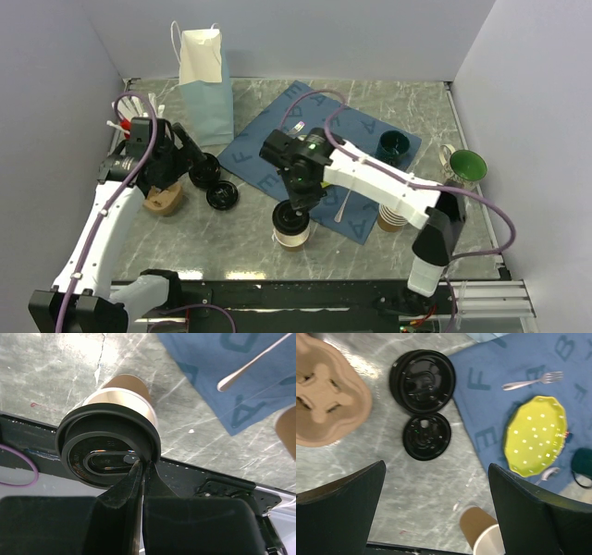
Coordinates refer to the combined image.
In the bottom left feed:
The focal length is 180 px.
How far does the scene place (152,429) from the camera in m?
0.14

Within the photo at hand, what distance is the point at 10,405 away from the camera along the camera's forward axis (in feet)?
0.97

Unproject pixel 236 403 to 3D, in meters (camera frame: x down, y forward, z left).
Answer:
(-0.062, 0.284, -0.133)

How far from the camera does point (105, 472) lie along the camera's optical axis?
16.3cm

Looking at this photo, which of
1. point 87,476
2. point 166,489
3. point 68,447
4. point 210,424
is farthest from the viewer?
point 210,424

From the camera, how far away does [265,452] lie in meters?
0.35

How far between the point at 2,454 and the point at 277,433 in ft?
1.66

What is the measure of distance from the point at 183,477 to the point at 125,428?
0.29 m

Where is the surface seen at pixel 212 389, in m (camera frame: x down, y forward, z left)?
(-0.080, 0.271, -0.092)

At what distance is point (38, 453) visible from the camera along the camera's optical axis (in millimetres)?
354

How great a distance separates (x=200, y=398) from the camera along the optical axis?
0.932ft

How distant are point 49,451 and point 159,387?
0.25m

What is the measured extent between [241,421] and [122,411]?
24.3cm

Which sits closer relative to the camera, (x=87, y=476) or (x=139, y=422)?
(x=139, y=422)

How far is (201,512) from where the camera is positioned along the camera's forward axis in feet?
0.10

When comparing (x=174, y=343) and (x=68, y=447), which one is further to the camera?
(x=174, y=343)

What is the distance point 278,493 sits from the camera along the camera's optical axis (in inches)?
16.67
